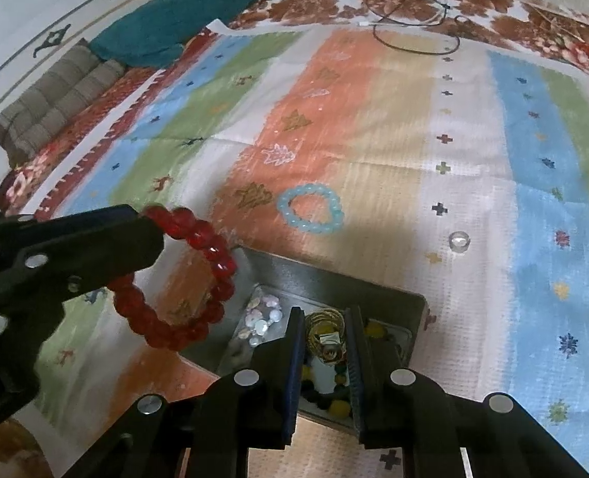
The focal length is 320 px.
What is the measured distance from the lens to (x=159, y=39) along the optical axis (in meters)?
0.62

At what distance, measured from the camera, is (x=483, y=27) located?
51.1cm

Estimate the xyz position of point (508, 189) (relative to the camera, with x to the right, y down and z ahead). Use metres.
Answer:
(0.223, -0.054, 0.277)

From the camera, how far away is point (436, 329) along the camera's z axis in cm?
22.4

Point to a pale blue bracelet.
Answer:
[312,213]

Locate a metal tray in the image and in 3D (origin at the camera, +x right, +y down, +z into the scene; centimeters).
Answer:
(331,279), at (2.4, 2.7, 20.7)

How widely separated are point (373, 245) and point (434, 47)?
0.45 meters

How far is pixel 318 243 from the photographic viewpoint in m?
0.29

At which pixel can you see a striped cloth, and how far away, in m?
(563, 266), 0.221 m

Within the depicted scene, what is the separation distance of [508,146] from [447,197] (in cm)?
13.3

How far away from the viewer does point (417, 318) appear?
18.2 centimetres

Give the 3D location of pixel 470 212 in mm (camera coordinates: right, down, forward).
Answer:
(170, -27, 276)

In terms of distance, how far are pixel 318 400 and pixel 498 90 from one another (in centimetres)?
49.3

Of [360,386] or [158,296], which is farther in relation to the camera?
[158,296]

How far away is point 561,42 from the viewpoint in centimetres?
44.6

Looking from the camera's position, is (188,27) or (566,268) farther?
(188,27)

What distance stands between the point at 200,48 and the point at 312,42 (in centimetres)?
27.5

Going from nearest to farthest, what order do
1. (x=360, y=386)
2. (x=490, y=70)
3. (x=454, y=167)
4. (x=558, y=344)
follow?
(x=360, y=386) → (x=558, y=344) → (x=454, y=167) → (x=490, y=70)

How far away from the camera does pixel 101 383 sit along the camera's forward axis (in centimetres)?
23.5

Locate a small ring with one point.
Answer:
(459,242)

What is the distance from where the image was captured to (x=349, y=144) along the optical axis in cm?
35.8
